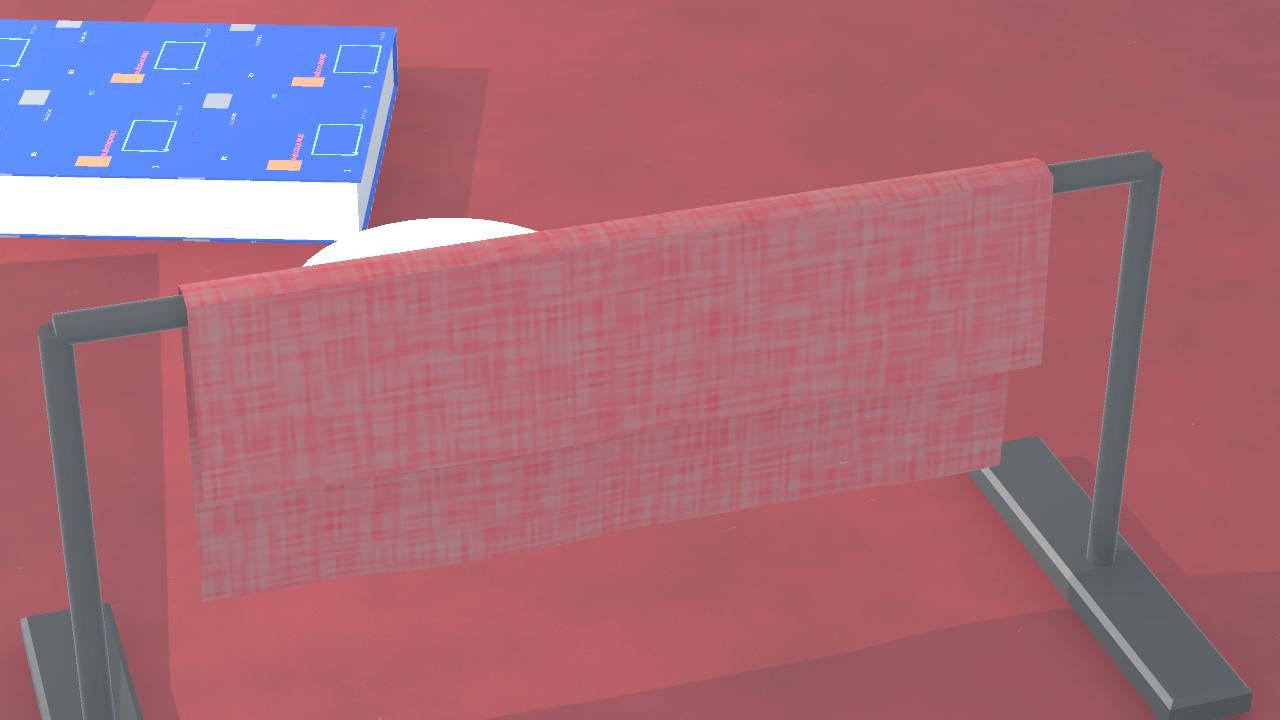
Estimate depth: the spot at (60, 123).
The estimated depth of the spot at (60, 123) from the camera is 119.2 cm.

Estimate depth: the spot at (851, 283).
The estimated depth of the spot at (851, 283) from the camera is 85.2 cm.

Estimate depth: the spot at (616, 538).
The estimated depth of the spot at (616, 538) from the camera is 98.4 cm.

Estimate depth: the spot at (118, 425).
The estimated depth of the spot at (118, 425) from the camera is 104.4 cm.

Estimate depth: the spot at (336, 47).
The estimated depth of the spot at (336, 47) from the camera is 126.1 cm.

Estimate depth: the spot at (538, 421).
The estimated depth of the spot at (538, 421) from the camera is 83.8 cm.

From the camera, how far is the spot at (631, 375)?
From the lens, the spot at (631, 375) is about 84.2 cm away.

